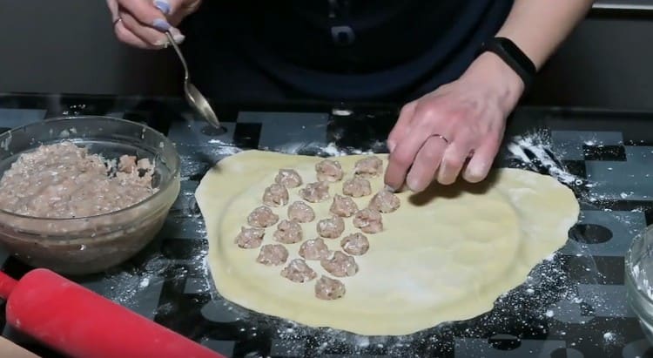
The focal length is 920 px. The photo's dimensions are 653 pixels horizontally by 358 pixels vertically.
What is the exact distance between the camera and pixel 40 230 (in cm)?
93

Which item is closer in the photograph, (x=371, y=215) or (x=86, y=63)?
(x=371, y=215)

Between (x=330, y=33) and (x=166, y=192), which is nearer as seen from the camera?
(x=166, y=192)

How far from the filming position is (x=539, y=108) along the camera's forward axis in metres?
1.23

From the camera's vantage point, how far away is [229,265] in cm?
101

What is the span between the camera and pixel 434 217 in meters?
1.08

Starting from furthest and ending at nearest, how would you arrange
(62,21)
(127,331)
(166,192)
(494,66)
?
(62,21) > (494,66) > (166,192) > (127,331)

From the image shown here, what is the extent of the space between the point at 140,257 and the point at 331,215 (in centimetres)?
22

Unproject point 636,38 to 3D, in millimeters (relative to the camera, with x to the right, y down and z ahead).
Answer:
(654, -296, 1939)

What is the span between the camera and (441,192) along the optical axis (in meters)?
1.12

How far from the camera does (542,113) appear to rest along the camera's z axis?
1.22 m

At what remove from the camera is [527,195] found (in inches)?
43.6

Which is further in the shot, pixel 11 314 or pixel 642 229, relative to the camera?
pixel 642 229

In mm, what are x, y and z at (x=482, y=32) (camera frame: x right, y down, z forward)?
(235, -220, 1379)

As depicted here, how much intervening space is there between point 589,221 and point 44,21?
1.39 metres

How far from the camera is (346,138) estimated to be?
1.21m

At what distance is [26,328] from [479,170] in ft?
1.74

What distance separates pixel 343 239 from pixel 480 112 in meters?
0.24

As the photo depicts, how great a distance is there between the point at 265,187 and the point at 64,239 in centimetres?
28

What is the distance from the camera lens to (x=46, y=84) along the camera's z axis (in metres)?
2.03

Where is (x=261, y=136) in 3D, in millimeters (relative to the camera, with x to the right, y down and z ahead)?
(-86, -56, 1215)

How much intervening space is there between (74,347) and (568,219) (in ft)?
1.86

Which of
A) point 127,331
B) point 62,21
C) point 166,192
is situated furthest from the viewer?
point 62,21
